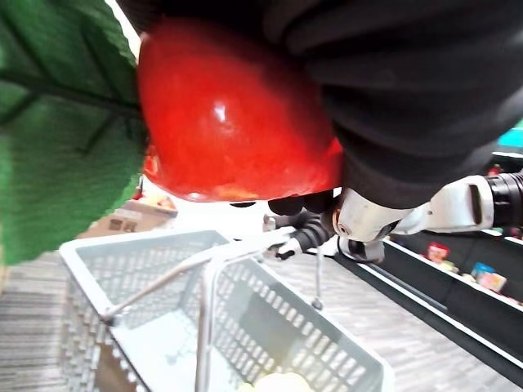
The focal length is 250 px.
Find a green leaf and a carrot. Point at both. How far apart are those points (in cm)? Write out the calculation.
Green leaf: at (57, 122), depth ≈ 5.4 cm
Carrot: at (238, 122), depth ≈ 6.8 cm
Gap in the image plane ≈ 3.8 cm
Depth gap = 6.8 - 5.4 = 1.4 cm
Distance = √(gap in the image plane² + depth gap²) = √(3.8² + 1.4²) = 4.0 cm
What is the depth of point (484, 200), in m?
0.25
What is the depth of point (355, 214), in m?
0.12
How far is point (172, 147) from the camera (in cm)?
7.0
